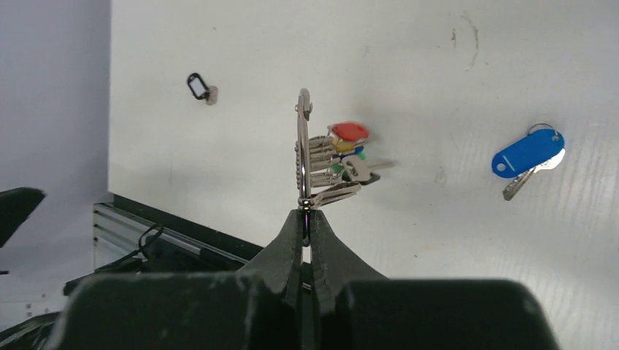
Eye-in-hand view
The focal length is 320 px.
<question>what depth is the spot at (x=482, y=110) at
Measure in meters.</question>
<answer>~0.250m.</answer>
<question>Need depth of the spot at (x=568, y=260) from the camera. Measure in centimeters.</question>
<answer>~22.5cm.</answer>
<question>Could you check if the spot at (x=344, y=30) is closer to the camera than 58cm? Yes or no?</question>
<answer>Yes.</answer>
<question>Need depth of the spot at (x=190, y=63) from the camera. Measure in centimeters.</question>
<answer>~45.0cm.</answer>
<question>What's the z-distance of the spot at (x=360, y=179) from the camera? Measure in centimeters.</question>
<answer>~24.4cm.</answer>
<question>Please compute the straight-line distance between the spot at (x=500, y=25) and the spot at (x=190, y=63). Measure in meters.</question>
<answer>~0.383m.</answer>
